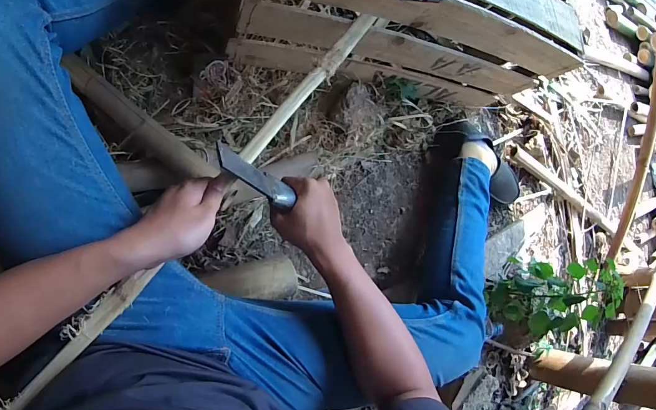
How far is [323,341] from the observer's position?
1.602ft

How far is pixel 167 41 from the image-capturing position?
2.048 feet

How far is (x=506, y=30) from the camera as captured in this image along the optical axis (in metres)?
0.496

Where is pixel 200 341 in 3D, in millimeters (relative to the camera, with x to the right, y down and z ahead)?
(-134, 156, 393)

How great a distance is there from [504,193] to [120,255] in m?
0.859

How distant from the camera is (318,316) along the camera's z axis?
49.6 centimetres

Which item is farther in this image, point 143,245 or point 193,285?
point 193,285

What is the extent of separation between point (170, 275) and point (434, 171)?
59.4 centimetres

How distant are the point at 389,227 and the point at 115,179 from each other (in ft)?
1.792

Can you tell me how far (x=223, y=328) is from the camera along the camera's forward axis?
1.403 ft

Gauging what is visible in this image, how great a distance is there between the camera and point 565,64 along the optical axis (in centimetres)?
58.2

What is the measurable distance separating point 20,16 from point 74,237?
0.218 metres

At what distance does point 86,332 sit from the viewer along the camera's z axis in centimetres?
32.1

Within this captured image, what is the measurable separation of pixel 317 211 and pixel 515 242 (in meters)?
0.631

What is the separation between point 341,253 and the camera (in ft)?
1.579

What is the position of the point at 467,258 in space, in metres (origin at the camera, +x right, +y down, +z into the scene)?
(0.250, 0.099, 0.648)

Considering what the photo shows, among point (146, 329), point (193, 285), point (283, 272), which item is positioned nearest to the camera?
point (146, 329)

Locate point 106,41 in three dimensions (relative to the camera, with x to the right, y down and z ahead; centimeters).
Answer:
(-40.5, -30.0, 57.9)

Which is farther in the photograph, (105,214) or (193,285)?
(193,285)

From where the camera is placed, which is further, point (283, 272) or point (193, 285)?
point (283, 272)

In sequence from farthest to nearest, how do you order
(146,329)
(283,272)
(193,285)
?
(283,272) > (193,285) > (146,329)

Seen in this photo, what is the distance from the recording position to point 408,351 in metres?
0.456

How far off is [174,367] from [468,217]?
56.4 centimetres
